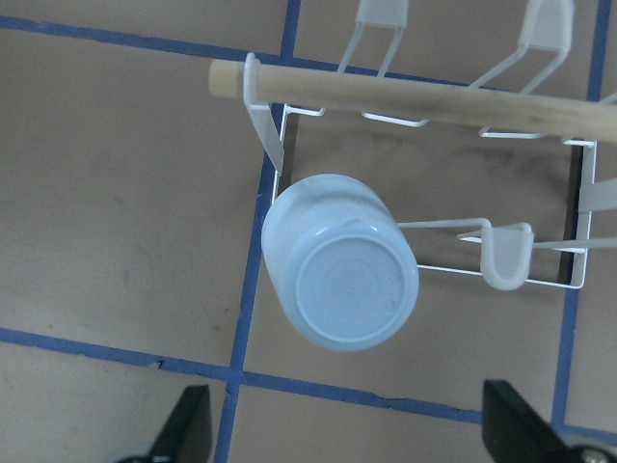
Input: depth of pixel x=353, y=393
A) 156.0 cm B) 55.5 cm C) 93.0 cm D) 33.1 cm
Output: D)
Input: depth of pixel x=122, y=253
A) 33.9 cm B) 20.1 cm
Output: A)
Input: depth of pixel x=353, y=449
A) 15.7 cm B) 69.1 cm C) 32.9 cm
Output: C)
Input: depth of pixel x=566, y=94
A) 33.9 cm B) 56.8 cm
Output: A)
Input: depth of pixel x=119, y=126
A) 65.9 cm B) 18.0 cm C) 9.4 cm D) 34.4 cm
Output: D)
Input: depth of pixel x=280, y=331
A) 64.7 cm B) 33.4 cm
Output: B)
